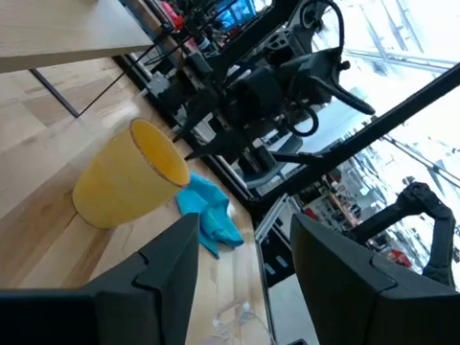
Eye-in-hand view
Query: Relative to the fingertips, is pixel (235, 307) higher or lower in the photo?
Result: lower
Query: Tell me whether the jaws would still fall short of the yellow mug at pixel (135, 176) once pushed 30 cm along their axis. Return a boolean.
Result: false
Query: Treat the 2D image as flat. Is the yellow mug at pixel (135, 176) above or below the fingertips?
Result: above
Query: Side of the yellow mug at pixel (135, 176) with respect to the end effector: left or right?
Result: left
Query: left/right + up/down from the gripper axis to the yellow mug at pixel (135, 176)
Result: left by 9.2 cm, down by 4.6 cm
